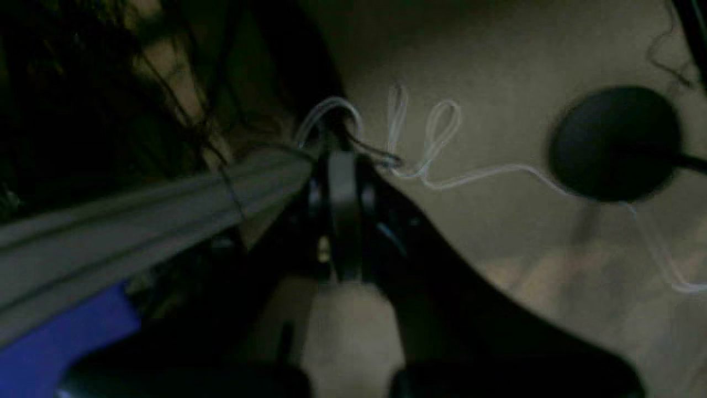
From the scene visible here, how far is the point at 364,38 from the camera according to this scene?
358 mm

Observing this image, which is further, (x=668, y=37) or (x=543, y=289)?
(x=543, y=289)

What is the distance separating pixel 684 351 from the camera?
0.373 meters

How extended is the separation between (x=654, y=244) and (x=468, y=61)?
308 millimetres

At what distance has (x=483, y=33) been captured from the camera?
0.332 m

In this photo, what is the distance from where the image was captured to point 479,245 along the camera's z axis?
0.403 m

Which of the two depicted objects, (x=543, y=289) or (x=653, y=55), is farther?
(x=543, y=289)

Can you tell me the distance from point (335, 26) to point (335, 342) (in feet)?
1.437

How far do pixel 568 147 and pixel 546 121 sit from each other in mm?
41

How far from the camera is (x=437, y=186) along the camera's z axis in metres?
0.393

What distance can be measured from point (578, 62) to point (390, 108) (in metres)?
0.205

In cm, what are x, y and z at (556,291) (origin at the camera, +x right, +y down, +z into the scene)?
(26.3, 11.9, 39.2)

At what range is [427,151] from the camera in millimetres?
380

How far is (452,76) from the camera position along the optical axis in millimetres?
351

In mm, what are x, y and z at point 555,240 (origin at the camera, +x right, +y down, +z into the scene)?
(252, 51, 378)

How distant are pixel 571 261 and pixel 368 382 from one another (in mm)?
341

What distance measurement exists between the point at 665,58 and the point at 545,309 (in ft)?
1.023

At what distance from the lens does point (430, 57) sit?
1.149 ft

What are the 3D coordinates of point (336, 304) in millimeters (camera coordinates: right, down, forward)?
(-27, 155, 446)

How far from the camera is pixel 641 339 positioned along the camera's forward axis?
1.254 ft
